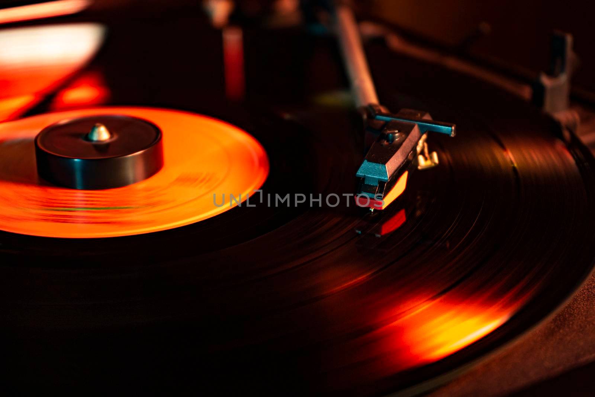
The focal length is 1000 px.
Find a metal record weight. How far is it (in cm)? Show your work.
Pixel: (98, 151)
Edges: (36, 155), (161, 148)
Apparent size = √((161 − 36)² + (155 − 148)²) = 125 px
Physical size ≈ 3.8 cm
Distance = focal length × physical size ÷ apparent size = 1000 × 3.8 ÷ 125 = 30.4 cm
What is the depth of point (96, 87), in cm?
37.4
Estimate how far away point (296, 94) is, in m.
0.365
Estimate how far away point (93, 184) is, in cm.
29.6
